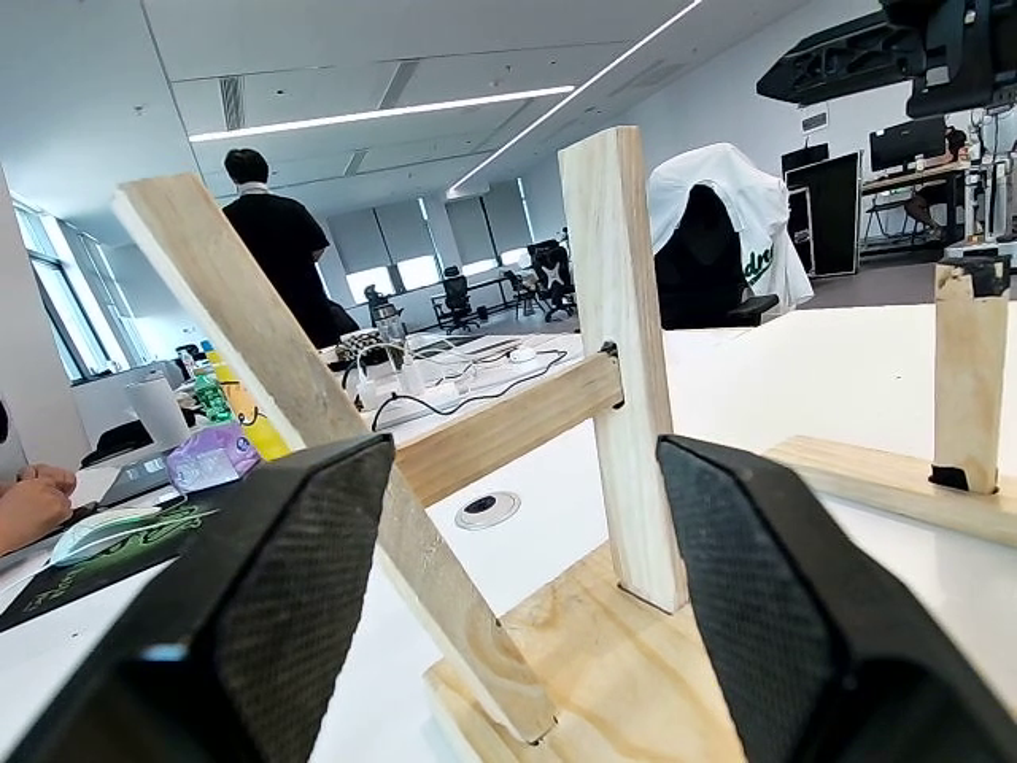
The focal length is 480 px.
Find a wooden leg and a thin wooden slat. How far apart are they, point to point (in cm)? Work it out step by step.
Wooden leg: pixel (601, 167), depth ≈ 20.1 cm
Thin wooden slat: pixel (528, 420), depth ≈ 19.2 cm
Difference in the image plane ≈ 11.0 cm
Depth difference = 20.1 - 19.2 = 0.9 cm
Straight-line distance = sqrt(difference in the image plane^2 + depth difference^2) = sqrt(11.0^2 + 0.9^2) = 11.0 cm
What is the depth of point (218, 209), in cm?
12.2
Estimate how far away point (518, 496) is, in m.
0.43
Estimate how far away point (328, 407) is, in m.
0.14
